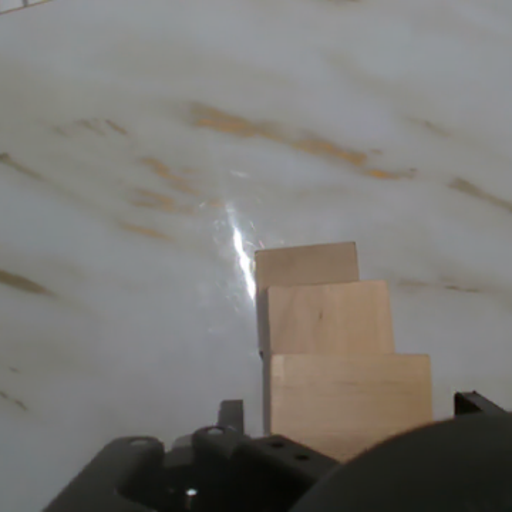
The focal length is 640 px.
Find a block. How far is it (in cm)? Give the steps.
Position in the image: (330, 319)
Opposite edges: (270, 323), (390, 316)
Apparent size = √((390 - 270)² + (323 - 316)²) = 120 px
Real size ≈ 4.7 cm
Depth = focal length × real size / apparent size = 640 × 4.7 / 120 = 25.1 cm
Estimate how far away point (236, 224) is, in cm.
35.6
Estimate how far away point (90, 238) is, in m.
0.358
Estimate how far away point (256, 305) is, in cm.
34.8
